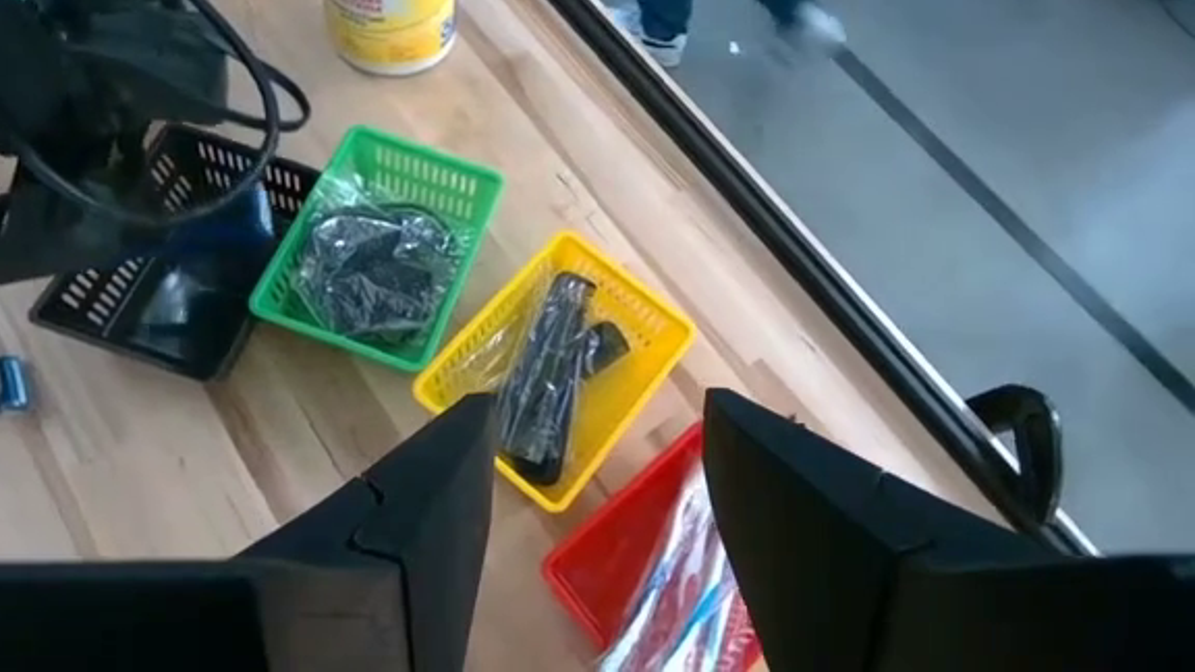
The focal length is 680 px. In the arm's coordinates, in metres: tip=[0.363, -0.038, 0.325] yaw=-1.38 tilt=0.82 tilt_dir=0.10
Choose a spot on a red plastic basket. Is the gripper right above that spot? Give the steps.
Red plastic basket: pixel (594, 567)
Where the gripper would land: (508, 573)
Error right in the image ≈ 0.049 m
Error up in the image ≈ 0.003 m
Image right, in the arm's axes = (cos(yaw), sin(yaw)) = (cos(-1.38), sin(-1.38)) = (0.190, -0.982)
Image up, in the arm's axes = (-sin(yaw), cos(yaw)) = (0.982, 0.190)
Move = error right × image right + error up × image up = 0.049 × (0.190, -0.982) + 0.003 × (0.982, 0.190) = (0.012, -0.048) m
Target = tip + move = (0.363, -0.038) + (0.012, -0.048) = (0.375, -0.086) m
Distance to move = √(0.012² + (-0.048)²) = 0.049 m
Lined up (within 0.02 m)? 0.049 ≥ 0.02, so no
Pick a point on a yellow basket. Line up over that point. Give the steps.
Yellow basket: pixel (652, 322)
Where the gripper would land: (508, 573)
Error right in the image ≈ 0.090 m
Error up in the image ≈ 0.155 m
Image right, in the arm's axes = (cos(yaw), sin(yaw)) = (cos(-1.38), sin(-1.38)) = (0.190, -0.982)
Image up, in the arm's axes = (-sin(yaw), cos(yaw)) = (0.982, 0.190)
Move = error right × image right + error up × image up = 0.090 × (0.190, -0.982) + 0.155 × (0.982, 0.190) = (0.169, -0.059) m
Target = tip + move = (0.363, -0.038) + (0.169, -0.059) = (0.532, -0.097) m
Distance to move = √(0.169² + (-0.059)²) = 0.179 m
Lined up to begin with (within 0.02 m)? 0.179 ≥ 0.02, so no
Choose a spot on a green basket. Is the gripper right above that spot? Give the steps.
Green basket: pixel (422, 175)
Where the gripper would land: (508, 573)
Error right in the image ≈ -0.070 m
Error up in the image ≈ 0.258 m
Image right, in the arm's axes = (cos(yaw), sin(yaw)) = (cos(-1.38), sin(-1.38)) = (0.190, -0.982)
Image up, in the arm's axes = (-sin(yaw), cos(yaw)) = (0.982, 0.190)
Move = error right × image right + error up × image up = -0.070 × (0.190, -0.982) + 0.258 × (0.982, 0.190) = (0.240, 0.118) m
Target = tip + move = (0.363, -0.038) + (0.240, 0.118) = (0.603, 0.080) m
Distance to move = √(0.240² + 0.118²) = 0.267 m
Lined up (within 0.02 m)? 0.267 ≥ 0.02, so no
